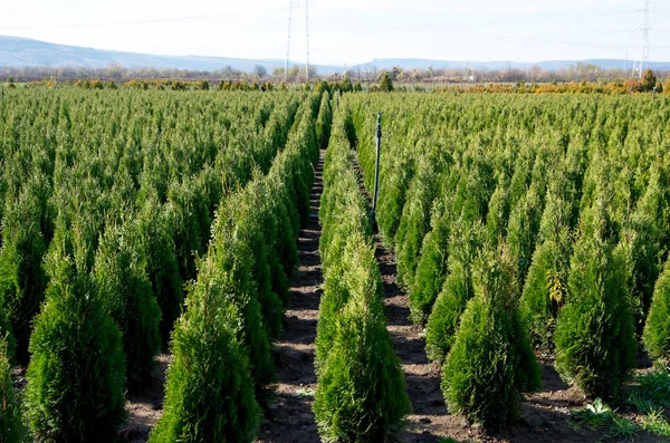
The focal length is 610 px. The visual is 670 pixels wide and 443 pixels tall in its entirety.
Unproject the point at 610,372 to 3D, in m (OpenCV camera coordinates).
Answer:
(2.94, 1.61, 6.49)

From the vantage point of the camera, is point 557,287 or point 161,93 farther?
point 161,93

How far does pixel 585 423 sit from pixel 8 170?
12.4 m

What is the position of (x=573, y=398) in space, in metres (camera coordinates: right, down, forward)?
(2.65, 1.98, 6.75)

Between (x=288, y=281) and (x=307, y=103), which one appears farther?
(x=307, y=103)

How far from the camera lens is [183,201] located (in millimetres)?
9094

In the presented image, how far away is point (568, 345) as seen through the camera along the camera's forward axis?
21.8 feet

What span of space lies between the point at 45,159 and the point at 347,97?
30.5m

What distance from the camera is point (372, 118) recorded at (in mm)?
25750

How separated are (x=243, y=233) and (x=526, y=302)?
3.69 metres

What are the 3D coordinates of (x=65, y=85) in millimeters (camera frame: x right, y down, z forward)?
(-27264, -13773, 61375)

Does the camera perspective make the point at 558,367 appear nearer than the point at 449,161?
Yes

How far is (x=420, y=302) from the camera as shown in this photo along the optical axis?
8.35 meters

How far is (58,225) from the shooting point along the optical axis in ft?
29.3

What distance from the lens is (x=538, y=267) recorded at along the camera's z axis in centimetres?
766

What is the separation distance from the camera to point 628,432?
6.10 metres

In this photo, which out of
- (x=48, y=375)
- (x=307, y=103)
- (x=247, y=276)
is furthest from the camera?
(x=307, y=103)

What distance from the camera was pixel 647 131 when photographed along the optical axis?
20.4 metres

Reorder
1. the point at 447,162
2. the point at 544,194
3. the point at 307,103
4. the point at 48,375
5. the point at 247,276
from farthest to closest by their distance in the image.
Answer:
the point at 307,103 → the point at 447,162 → the point at 544,194 → the point at 247,276 → the point at 48,375

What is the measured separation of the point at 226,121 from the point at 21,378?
22.3m

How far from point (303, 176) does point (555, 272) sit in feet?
28.7

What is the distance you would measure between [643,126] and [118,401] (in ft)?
69.7

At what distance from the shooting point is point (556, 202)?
9000mm
